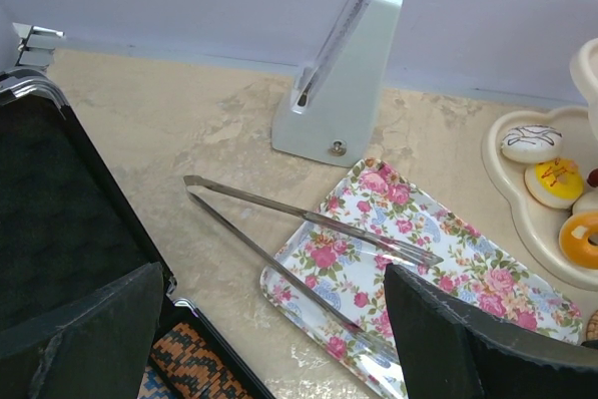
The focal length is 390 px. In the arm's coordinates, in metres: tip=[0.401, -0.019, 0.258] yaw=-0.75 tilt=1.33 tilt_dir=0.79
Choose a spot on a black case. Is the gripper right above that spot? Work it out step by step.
Black case: at (21, 118)
Where the gripper would land: (245, 356)
Gap right in the picture ≈ -0.123 m
Gap up in the picture ≈ 0.081 m
Picture right, in the arm's axes = (cos(yaw), sin(yaw)) = (cos(-0.75), sin(-0.75)) = (0.732, -0.682)
Picture up, in the arm's axes = (-sin(yaw), cos(yaw)) = (0.682, 0.732)
Move = gap right × picture right + gap up × picture up = -0.123 × (0.732, -0.682) + 0.081 × (0.682, 0.732) = (-0.035, 0.143) m
Target = tip + move = (0.401, -0.019) + (-0.035, 0.143) = (0.366, 0.124) m
Length of the move = √((-0.035)² + 0.143²) = 0.147 m
Lined up (within 0.02 m)? 0.147 ≥ 0.02, so no
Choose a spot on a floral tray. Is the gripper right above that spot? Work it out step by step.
Floral tray: at (342, 267)
Where the gripper would land: (245, 356)
Gap right in the picture ≈ 0.096 m
Gap up in the picture ≈ 0.089 m
Picture right, in the arm's axes = (cos(yaw), sin(yaw)) = (cos(-0.75), sin(-0.75)) = (0.732, -0.682)
Picture up, in the arm's axes = (-sin(yaw), cos(yaw)) = (0.682, 0.732)
Move = gap right × picture right + gap up × picture up = 0.096 × (0.732, -0.682) + 0.089 × (0.682, 0.732) = (0.131, 0.000) m
Target = tip + move = (0.401, -0.019) + (0.131, 0.000) = (0.532, -0.019) m
Length of the move = √(0.131² + 0.000²) = 0.131 m
Lined up (within 0.02 m)? 0.131 ≥ 0.02, so no
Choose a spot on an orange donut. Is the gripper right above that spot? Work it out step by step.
Orange donut: at (584, 230)
Where the gripper would land: (245, 356)
Gap right in the picture ≈ 0.366 m
Gap up in the picture ≈ 0.131 m
Picture right, in the arm's axes = (cos(yaw), sin(yaw)) = (cos(-0.75), sin(-0.75)) = (0.732, -0.682)
Picture up, in the arm's axes = (-sin(yaw), cos(yaw)) = (0.682, 0.732)
Move = gap right × picture right + gap up × picture up = 0.366 × (0.732, -0.682) + 0.131 × (0.682, 0.732) = (0.357, -0.154) m
Target = tip + move = (0.401, -0.019) + (0.357, -0.154) = (0.758, -0.173) m
Length of the move = √(0.357² + (-0.154)²) = 0.389 m
Lined up (within 0.02 m)? 0.389 ≥ 0.02, so no
